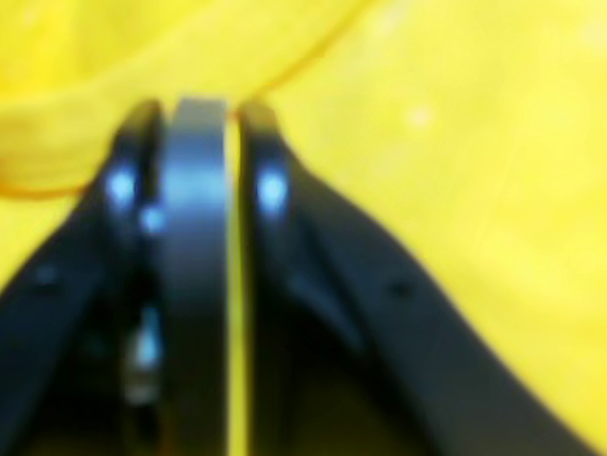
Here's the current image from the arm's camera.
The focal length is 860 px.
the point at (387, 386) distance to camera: 7.4 centimeters
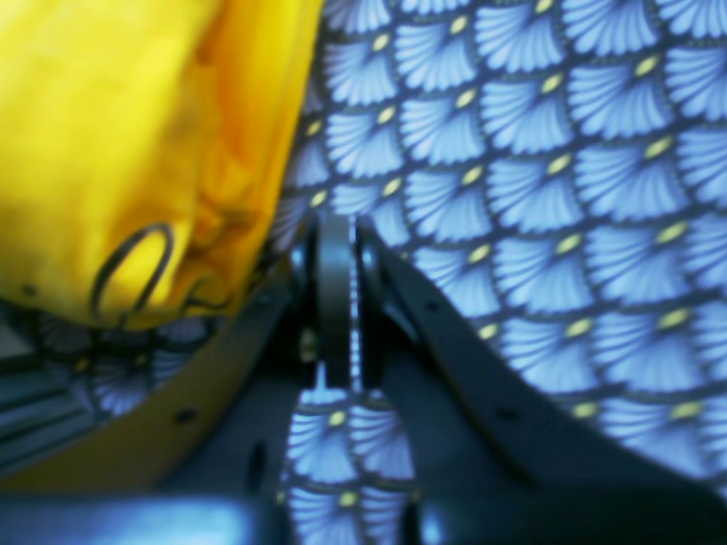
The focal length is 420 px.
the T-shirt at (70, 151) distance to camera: 11.2 centimeters
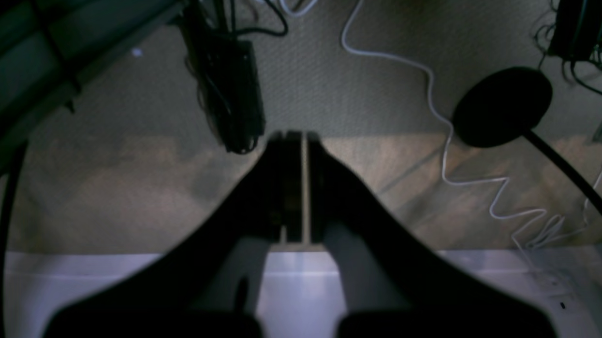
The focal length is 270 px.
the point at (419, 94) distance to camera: 54.0 centimeters
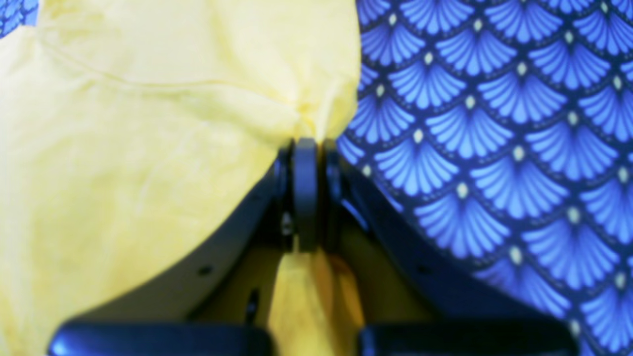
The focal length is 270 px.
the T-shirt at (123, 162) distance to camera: 12.9 centimeters
